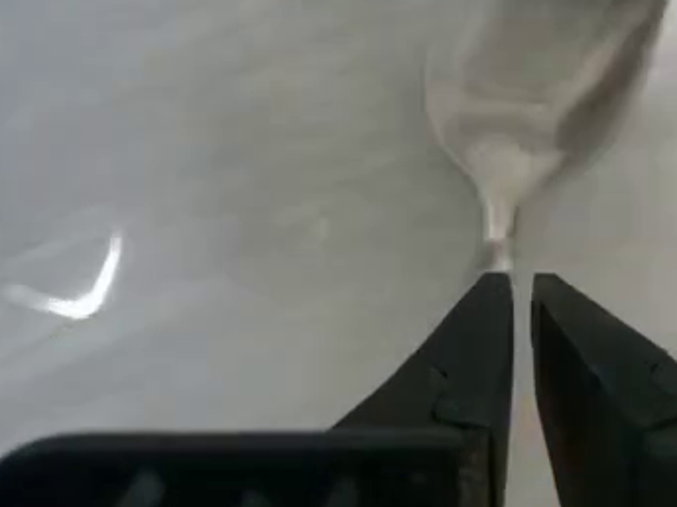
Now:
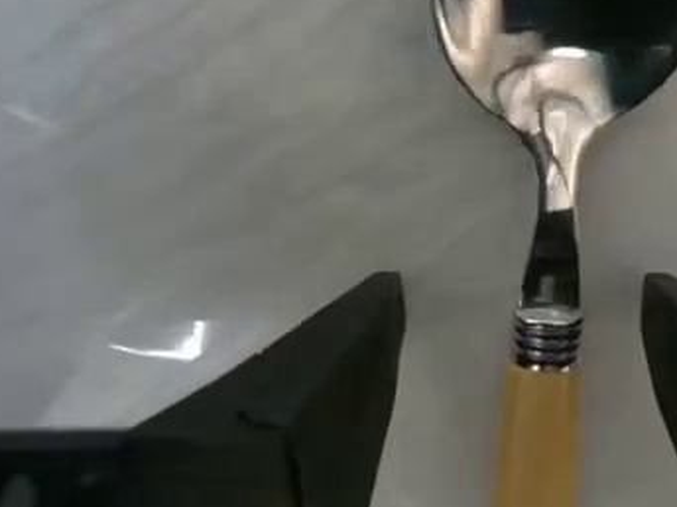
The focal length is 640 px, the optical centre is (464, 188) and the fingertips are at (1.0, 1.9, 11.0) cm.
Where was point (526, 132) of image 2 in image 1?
[475, 177]
